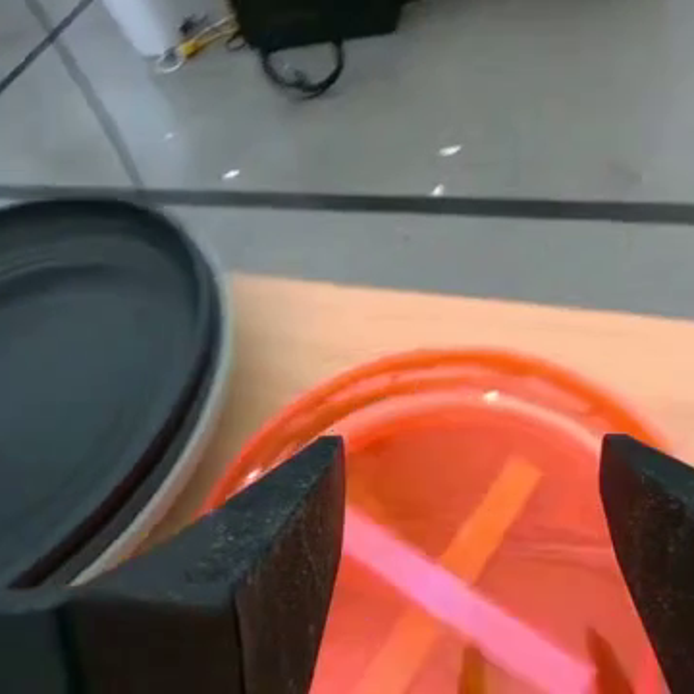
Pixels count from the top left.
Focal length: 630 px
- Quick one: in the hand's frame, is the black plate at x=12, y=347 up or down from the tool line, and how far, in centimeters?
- Move 3.7cm down.
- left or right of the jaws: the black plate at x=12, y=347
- Left, as far as I can tell.
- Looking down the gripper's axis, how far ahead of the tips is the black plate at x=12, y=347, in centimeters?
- 15.5cm in the pointing direction.
